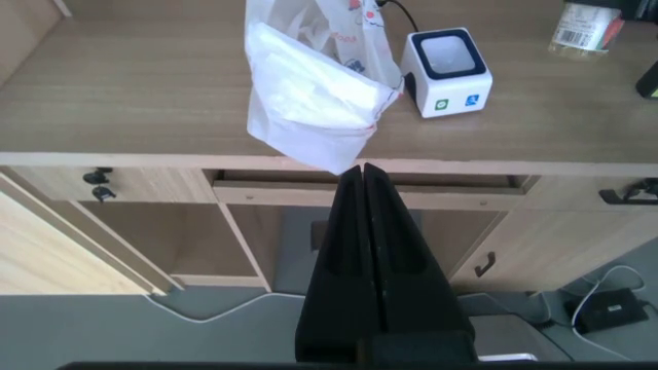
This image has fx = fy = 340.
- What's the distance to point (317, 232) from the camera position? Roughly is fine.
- 119 centimeters
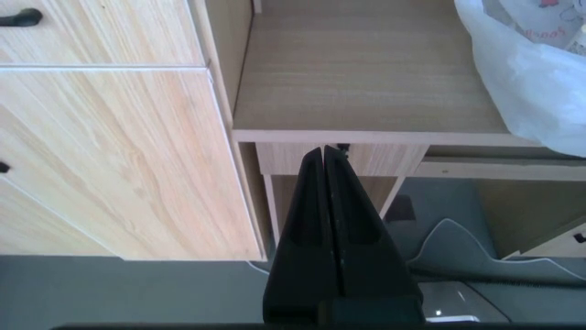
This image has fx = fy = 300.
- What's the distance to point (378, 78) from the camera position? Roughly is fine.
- 52 centimeters
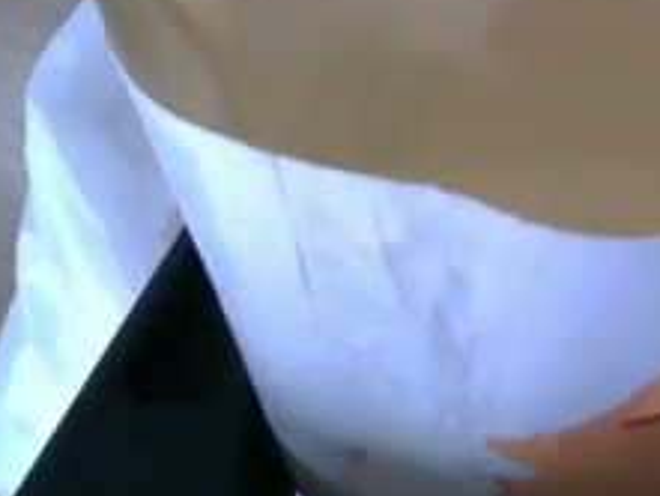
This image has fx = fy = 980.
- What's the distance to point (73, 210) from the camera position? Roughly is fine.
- 26 centimeters
